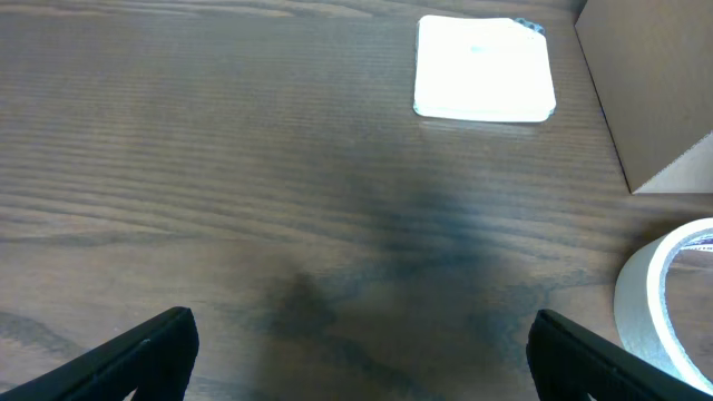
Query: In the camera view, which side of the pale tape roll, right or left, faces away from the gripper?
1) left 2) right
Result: 2
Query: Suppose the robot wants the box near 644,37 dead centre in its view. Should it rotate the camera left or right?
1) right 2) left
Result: 1
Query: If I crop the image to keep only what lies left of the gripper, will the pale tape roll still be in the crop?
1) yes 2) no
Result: 2
